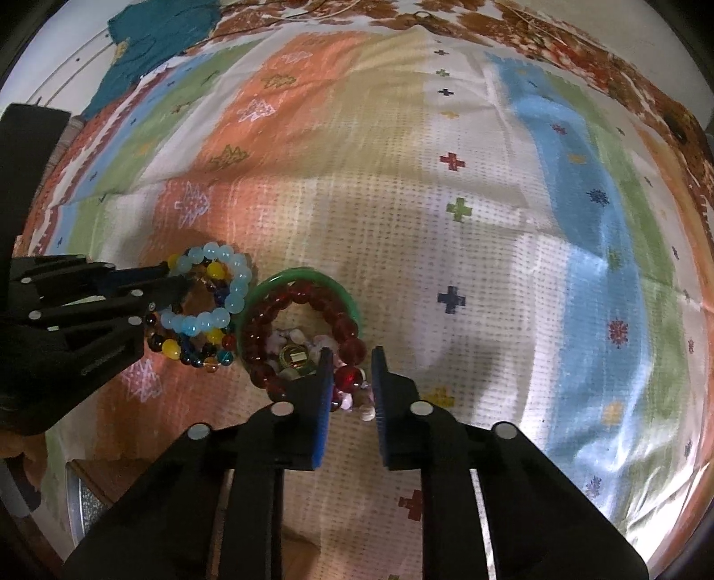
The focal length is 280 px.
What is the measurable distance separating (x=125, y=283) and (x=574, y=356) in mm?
278

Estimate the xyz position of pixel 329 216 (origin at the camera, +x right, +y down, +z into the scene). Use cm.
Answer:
(-1.7, -4.7, 16.7)

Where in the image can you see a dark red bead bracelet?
(308,294)

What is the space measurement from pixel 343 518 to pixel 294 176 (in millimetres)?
211

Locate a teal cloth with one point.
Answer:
[147, 40]

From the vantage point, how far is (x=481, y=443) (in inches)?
2.62

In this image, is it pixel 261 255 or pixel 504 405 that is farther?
pixel 261 255

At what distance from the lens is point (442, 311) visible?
0.147 metres

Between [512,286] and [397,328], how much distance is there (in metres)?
0.073

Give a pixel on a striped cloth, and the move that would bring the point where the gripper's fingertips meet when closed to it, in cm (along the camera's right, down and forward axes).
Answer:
(446,222), offset (5.4, -7.9, 2.9)

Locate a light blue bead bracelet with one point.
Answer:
(214, 319)

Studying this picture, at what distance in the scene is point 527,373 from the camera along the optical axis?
0.423ft

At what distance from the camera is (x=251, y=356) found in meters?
0.139

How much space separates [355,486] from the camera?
4.68 inches

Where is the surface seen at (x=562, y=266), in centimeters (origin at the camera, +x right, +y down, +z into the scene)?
(13.7, -1.7, 14.4)

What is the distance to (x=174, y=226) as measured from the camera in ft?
0.583

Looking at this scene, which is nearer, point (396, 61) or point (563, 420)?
point (563, 420)

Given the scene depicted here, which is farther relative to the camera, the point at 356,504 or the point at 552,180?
the point at 552,180

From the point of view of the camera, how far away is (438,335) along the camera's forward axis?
14.3 cm

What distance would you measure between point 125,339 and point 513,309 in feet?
0.631

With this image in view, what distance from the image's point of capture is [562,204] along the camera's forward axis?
0.542 feet
